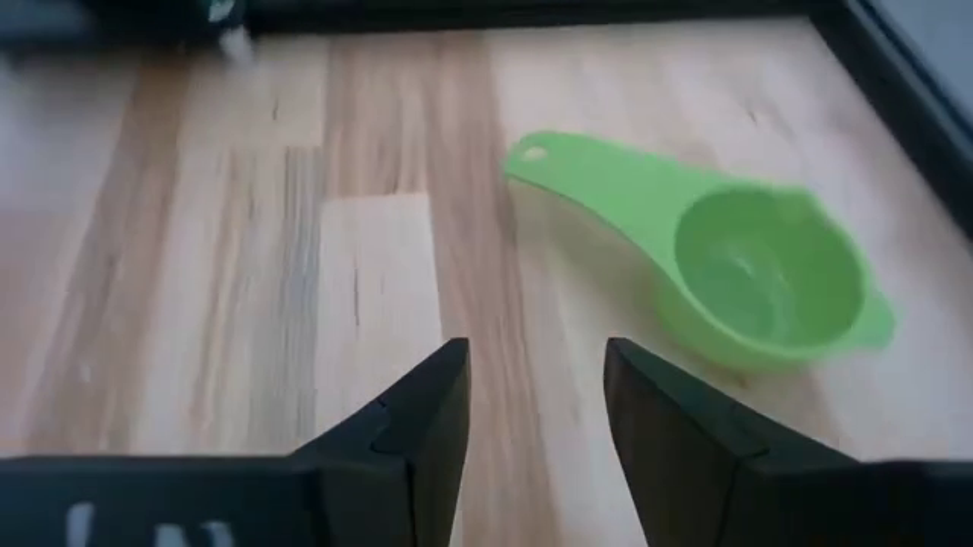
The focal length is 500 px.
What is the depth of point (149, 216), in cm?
19.4
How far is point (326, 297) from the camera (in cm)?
18.1
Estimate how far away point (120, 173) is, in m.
0.204
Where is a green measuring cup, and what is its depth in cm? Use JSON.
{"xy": [768, 298], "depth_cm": 17.4}
